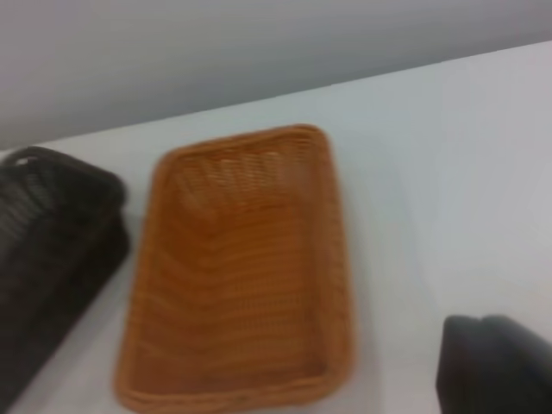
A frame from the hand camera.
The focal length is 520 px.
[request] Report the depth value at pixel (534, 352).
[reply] 10.7cm
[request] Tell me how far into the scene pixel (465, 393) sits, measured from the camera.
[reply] 8.6cm
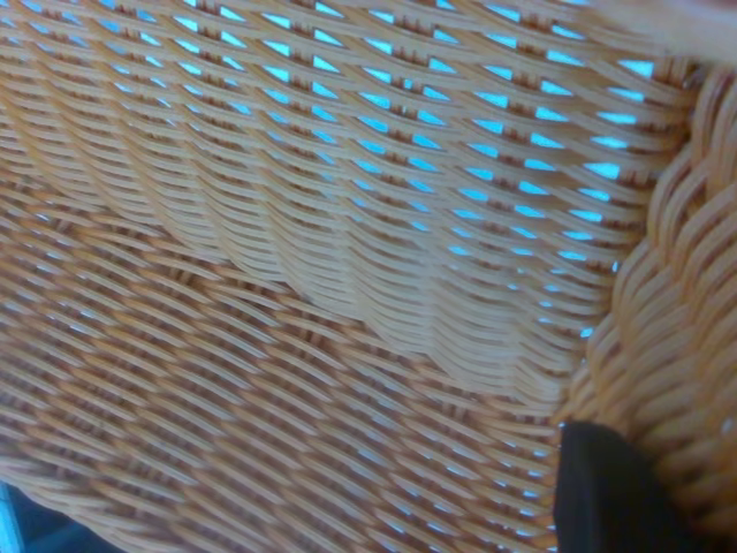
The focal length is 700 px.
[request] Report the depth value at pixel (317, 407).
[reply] 19.1cm
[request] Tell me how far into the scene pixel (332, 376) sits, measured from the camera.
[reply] 19.6cm
